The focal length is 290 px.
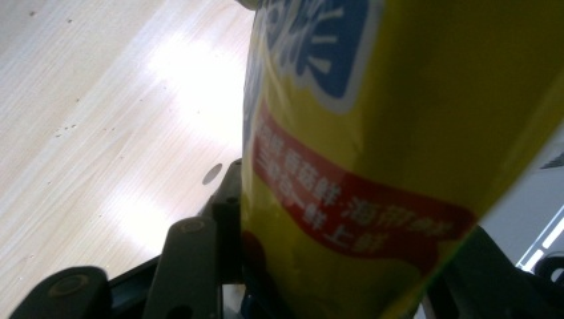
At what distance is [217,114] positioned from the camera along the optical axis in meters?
0.381

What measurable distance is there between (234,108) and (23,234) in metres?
0.265

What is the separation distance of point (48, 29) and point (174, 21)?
0.276 feet

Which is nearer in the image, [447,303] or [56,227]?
[447,303]

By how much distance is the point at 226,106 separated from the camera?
1.266ft

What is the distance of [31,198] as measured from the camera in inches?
9.18

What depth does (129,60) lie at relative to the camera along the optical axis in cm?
21.0

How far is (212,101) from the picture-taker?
0.345 meters

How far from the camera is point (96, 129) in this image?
0.767 feet

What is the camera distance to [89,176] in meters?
0.269

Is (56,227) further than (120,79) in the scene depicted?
Yes

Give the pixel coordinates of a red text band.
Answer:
[359, 193]

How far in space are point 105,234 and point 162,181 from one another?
0.326 ft

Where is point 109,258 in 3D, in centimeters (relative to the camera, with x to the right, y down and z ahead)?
(-26.6, 15.3, 44.6)

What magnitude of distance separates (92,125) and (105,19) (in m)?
0.090

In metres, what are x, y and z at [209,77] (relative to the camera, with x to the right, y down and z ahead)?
(-0.075, -0.088, 0.305)

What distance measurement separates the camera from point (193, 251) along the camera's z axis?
6.5 cm
